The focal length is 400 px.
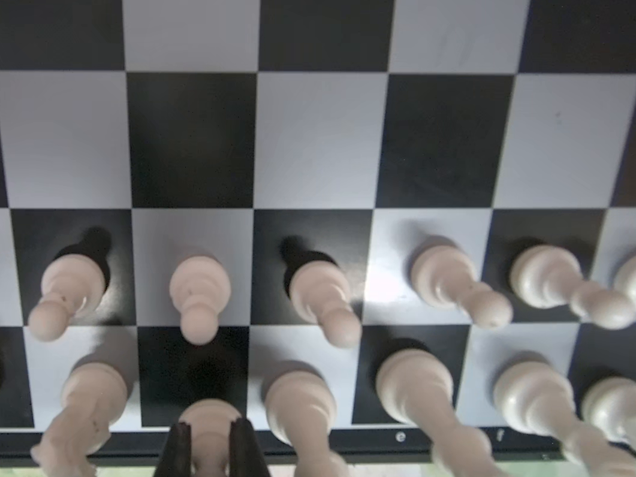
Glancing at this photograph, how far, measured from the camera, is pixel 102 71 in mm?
85

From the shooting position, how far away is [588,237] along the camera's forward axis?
0.437 ft

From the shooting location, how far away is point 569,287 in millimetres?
120

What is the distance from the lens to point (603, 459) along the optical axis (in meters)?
0.117

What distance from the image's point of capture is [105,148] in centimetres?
9.0

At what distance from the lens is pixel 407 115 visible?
0.357 feet

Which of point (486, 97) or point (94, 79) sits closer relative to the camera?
point (94, 79)

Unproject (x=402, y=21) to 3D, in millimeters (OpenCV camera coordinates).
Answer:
(19, -48, 102)

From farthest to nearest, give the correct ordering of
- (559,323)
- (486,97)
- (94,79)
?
1. (559,323)
2. (486,97)
3. (94,79)

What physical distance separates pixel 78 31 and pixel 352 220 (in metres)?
0.081

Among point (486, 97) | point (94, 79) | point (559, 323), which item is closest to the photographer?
point (94, 79)

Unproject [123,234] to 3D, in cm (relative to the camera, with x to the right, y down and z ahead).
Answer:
(-5.1, -0.1, 9.7)

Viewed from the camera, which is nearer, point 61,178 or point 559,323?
point 61,178

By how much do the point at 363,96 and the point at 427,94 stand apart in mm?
16

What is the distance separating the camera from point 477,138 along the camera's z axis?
0.116 meters

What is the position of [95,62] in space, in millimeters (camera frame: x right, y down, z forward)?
(-52, -39, 84)

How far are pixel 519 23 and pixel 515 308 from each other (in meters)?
0.071

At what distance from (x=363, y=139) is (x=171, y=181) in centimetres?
5.0

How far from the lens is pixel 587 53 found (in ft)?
0.384

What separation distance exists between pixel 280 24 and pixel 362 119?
30mm

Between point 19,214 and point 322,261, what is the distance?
0.264ft

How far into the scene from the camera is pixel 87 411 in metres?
0.092
